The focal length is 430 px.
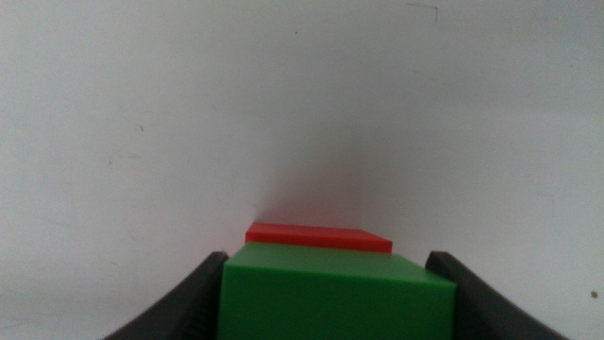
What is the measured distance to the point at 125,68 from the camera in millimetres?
189

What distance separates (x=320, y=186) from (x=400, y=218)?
1.57 inches

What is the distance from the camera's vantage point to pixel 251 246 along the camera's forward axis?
0.524 ft

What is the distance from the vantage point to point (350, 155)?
0.196m

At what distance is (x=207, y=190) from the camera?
0.626ft

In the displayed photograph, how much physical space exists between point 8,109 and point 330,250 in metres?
0.152

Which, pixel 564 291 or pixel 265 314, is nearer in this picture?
pixel 265 314

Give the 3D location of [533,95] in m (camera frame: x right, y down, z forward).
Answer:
(0.110, -0.035, 0.203)

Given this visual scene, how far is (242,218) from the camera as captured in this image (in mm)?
192

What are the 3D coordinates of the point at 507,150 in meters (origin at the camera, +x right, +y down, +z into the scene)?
(0.096, -0.009, 0.201)

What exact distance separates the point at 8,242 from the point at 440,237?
191 millimetres

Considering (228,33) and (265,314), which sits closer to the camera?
(265,314)

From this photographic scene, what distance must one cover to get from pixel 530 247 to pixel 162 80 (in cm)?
18.5

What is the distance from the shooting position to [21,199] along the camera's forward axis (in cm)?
18.6

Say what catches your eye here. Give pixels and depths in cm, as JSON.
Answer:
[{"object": "green cube", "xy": [336, 297], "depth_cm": 10.6}, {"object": "red cube", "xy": [316, 235], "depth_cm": 18.1}]

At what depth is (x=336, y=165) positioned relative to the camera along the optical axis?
0.195 metres

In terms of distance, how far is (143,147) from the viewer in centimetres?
18.9
